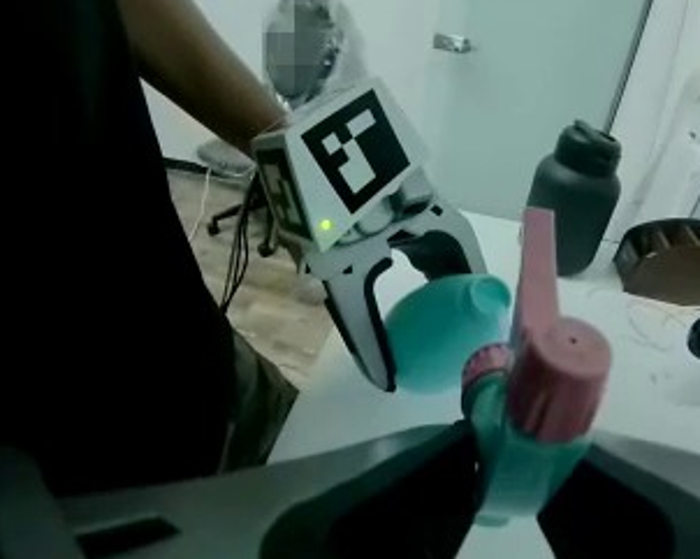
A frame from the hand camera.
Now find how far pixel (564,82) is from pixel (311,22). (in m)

Approximately 1.23 m

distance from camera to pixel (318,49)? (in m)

Approximately 1.48 m

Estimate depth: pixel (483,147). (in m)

Approximately 1.66 m

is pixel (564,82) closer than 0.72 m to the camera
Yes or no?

No

